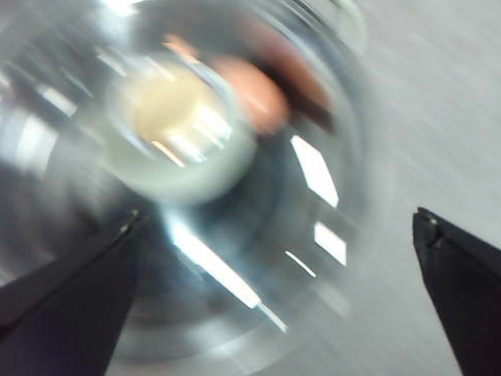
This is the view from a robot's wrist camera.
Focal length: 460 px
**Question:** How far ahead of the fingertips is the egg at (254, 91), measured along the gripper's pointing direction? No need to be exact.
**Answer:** 19 cm.

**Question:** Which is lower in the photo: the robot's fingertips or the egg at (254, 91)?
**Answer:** The robot's fingertips.

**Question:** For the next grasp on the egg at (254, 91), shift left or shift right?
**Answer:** Left.

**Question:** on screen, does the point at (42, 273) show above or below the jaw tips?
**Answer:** Below.

